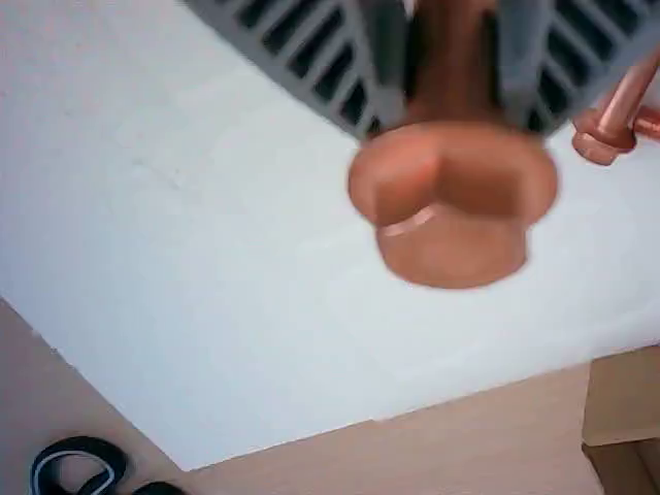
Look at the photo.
- The surface at x=357, y=230 and the surface at x=267, y=388: distance? [centimeters]
- Approx. 11.0 centimetres.
- Camera distance of the surface at x=267, y=388? [centimeters]
- Approx. 27.3 centimetres.
- I'd like to know the distance between the surface at x=491, y=329 and the surface at x=201, y=360. [centimeters]
- Approx. 18.6 centimetres.
